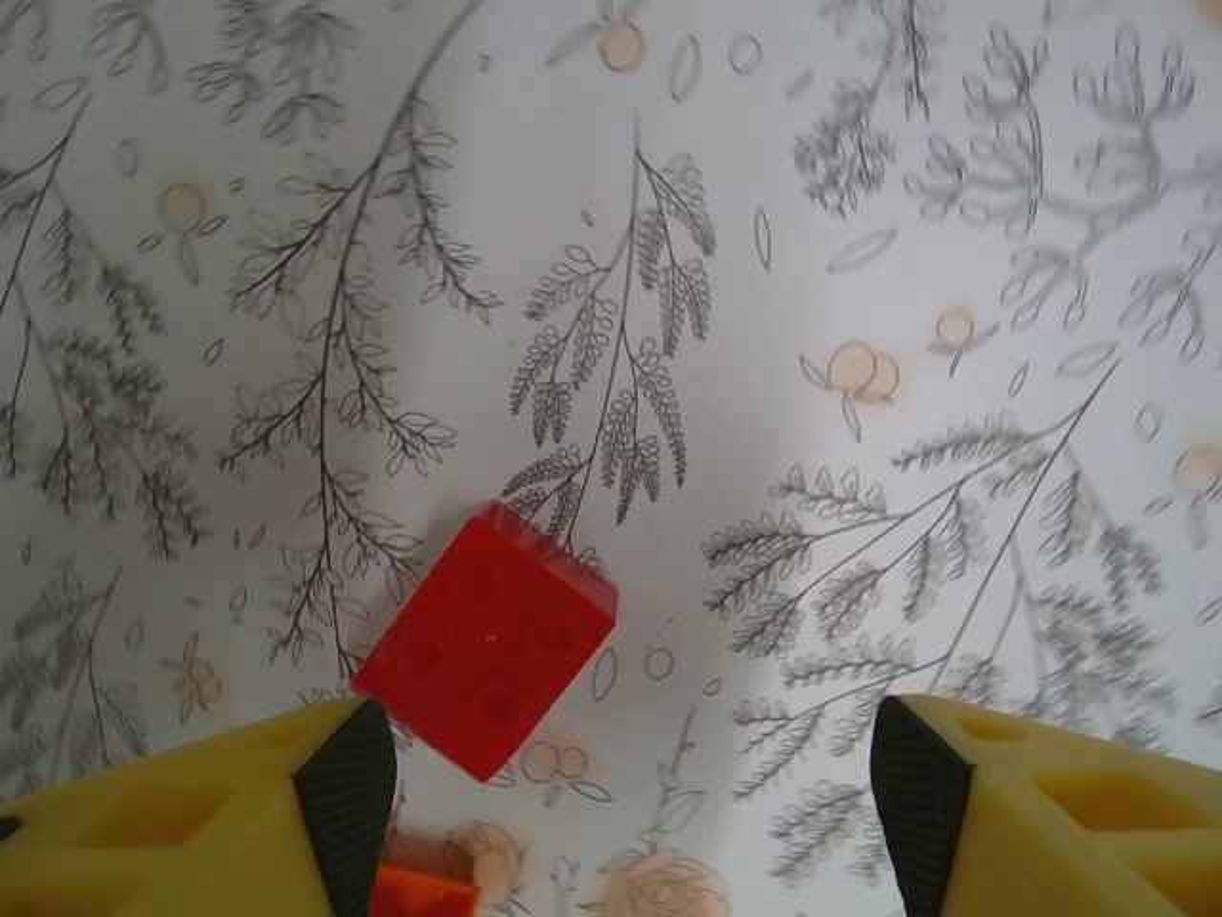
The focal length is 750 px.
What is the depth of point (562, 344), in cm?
14.3
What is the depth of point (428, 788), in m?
0.154
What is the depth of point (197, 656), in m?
0.153
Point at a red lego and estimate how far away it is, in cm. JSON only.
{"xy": [506, 619], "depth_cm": 12.9}
